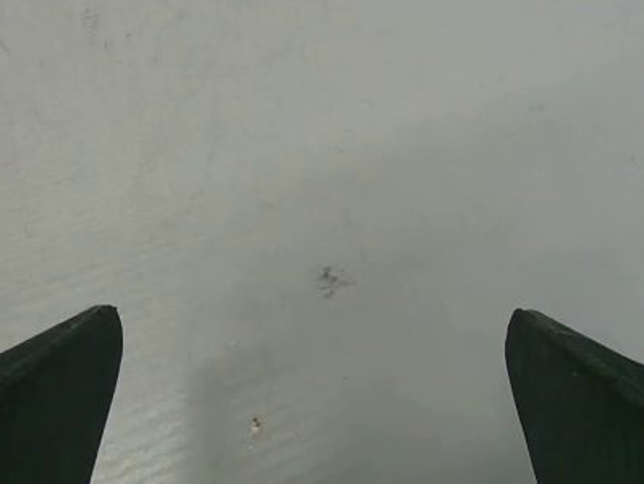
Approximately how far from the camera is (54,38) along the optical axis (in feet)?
0.80

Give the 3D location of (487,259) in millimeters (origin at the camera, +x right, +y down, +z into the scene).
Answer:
(55, 6, 211)

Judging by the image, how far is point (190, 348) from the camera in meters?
0.20

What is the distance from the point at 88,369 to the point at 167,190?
3.97 inches

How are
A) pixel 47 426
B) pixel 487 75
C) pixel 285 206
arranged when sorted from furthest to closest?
pixel 487 75
pixel 285 206
pixel 47 426

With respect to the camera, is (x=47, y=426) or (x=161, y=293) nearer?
(x=47, y=426)

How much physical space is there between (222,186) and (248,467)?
0.09m

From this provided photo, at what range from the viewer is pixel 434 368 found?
0.645 feet

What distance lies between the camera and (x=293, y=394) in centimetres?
19.4

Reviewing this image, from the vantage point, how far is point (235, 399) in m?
0.19

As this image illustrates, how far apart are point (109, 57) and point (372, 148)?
0.11 m

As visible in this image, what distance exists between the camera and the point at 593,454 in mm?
104

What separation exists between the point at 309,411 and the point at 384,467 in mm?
27

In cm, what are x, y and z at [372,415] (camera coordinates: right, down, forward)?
(1.5, 5.2, 19.2)

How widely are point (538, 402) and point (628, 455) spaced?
0.125ft

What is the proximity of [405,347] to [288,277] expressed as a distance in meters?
0.04

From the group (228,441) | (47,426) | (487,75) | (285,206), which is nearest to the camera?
(47,426)

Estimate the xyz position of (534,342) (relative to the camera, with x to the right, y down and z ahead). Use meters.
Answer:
(0.044, 0.021, 0.132)

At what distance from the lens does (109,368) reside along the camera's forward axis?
0.467 feet

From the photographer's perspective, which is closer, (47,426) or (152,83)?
(47,426)

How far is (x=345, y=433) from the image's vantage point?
0.623ft

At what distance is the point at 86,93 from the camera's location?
0.768ft

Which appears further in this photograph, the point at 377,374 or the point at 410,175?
the point at 410,175
